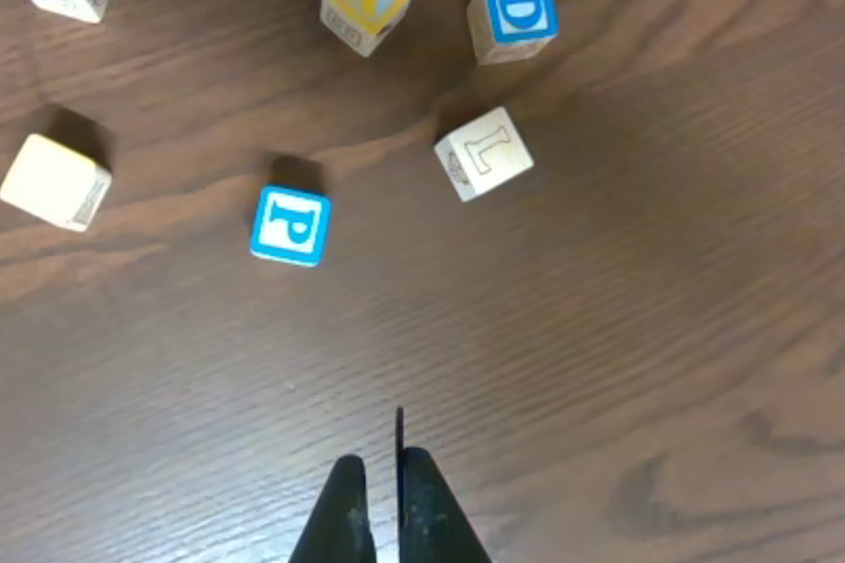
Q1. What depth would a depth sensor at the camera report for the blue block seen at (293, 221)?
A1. 29.3 cm

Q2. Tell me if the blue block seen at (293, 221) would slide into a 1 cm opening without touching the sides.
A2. No

